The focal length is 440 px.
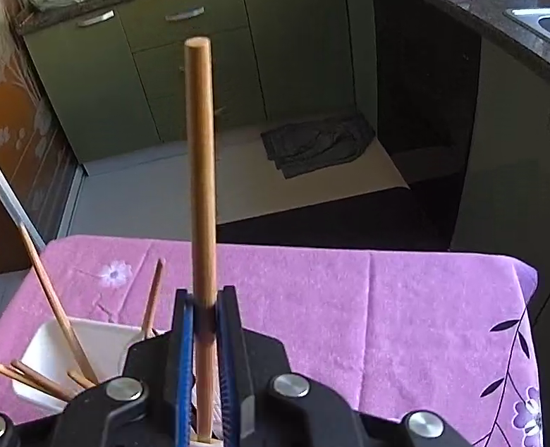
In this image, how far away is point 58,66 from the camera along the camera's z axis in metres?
1.471

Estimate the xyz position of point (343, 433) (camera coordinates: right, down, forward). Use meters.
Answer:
(0.013, 0.037, 0.070)

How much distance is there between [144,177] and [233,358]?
1.836 meters

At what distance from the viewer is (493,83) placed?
787 millimetres

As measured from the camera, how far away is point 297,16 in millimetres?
1543

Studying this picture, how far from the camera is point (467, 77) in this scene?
885 mm

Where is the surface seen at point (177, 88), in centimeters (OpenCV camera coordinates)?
(-38.6, -54.7, 166.7)

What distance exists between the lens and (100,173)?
6.192ft

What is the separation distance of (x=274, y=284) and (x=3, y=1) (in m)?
1.591

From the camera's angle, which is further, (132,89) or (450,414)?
(132,89)

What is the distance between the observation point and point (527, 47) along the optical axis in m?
0.629

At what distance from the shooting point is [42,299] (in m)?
0.467

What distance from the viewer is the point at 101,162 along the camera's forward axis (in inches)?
73.51

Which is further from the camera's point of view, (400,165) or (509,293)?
(400,165)

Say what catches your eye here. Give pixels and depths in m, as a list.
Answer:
- holder [53,355]: 0.251 m

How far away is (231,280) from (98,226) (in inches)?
52.70

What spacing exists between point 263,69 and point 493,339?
1.519 m
